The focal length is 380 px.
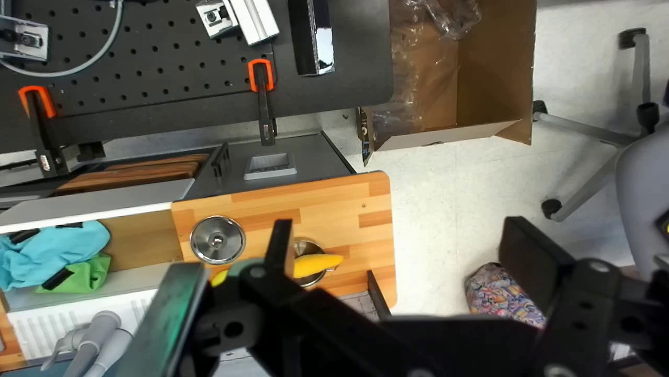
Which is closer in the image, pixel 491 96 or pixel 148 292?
pixel 148 292

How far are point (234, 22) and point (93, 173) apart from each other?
70.2 centimetres

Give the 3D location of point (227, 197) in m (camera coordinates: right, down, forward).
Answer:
(-0.193, 0.014, 0.687)

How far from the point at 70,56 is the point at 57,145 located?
11.0cm

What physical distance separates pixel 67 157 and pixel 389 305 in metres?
0.597

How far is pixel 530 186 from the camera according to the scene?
1.398 m

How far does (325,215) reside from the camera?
721 millimetres

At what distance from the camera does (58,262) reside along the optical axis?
2.261ft

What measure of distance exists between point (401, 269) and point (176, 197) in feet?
3.135

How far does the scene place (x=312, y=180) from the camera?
70.8 centimetres

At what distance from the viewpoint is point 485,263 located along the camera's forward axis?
1478 mm

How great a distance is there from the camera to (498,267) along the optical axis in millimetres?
1423

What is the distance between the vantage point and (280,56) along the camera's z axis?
20.18 inches

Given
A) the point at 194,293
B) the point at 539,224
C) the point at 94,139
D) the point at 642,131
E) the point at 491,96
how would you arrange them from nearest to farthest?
the point at 194,293
the point at 94,139
the point at 491,96
the point at 642,131
the point at 539,224

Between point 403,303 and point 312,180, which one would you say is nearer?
point 312,180

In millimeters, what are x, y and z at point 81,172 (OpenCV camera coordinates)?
(-674, -48, 1021)

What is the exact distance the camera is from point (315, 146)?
99.7 cm

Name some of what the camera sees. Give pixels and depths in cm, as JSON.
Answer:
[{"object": "round lid", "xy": [218, 240], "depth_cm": 69.7}, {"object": "sink", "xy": [147, 236], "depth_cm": 78.3}]
